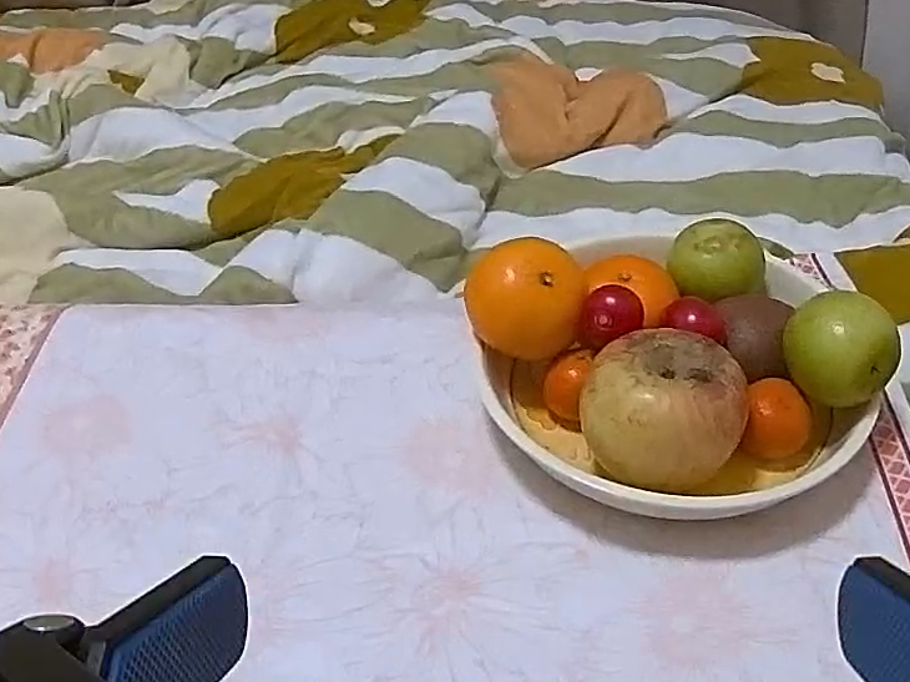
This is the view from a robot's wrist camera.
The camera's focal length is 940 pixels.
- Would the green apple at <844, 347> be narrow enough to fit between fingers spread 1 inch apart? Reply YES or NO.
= NO.
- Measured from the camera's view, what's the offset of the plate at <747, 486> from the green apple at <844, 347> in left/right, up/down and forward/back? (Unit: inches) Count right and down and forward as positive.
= [-1.6, 2.5, 0.5]
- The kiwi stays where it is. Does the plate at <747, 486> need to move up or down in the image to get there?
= up
